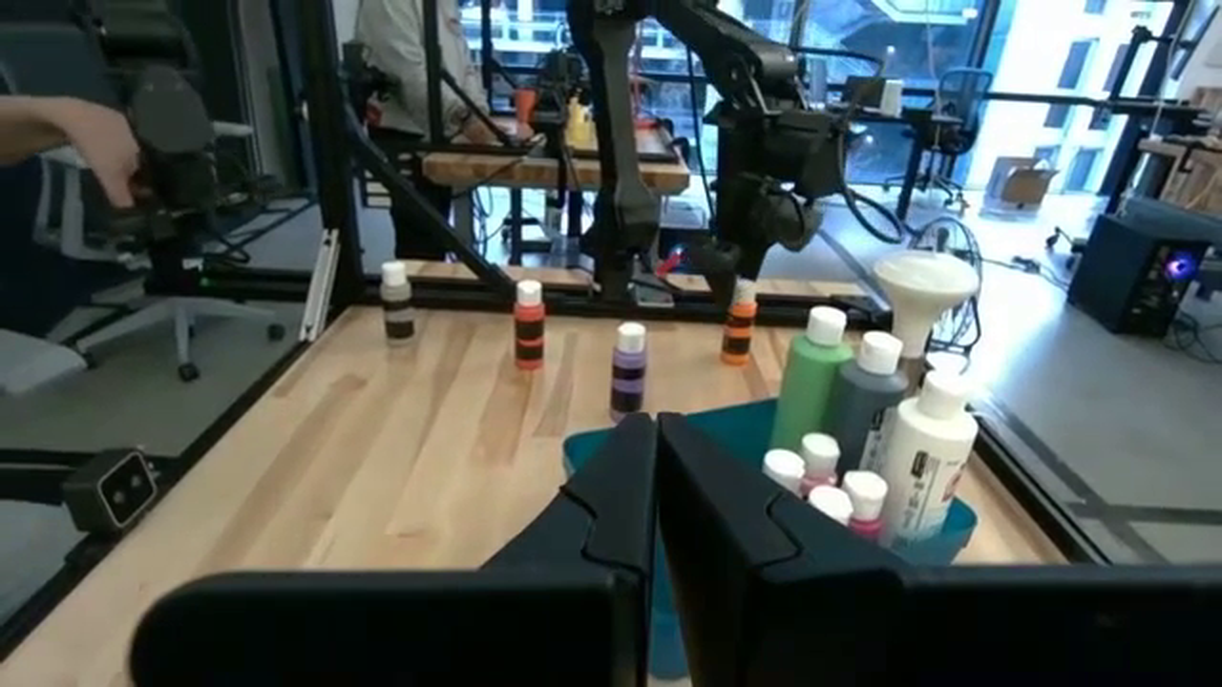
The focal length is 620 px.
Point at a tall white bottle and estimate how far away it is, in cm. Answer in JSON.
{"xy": [930, 437], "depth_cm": 39.0}
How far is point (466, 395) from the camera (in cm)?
65.6
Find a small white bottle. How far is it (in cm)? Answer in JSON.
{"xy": [783, 460], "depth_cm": 41.2}
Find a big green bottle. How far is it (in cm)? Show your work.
Position in the image: (821, 352)
Edges: (786, 370), (830, 388)
Span in the image = sqrt((830 - 786)^2 + (388 - 370)^2) = 48 px
True span ≈ 3.6 cm
Depth = focal length * true span / span in the image = 620 * 3.6 / 48 = 46.5 cm
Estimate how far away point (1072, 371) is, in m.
2.44
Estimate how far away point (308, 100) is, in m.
0.72
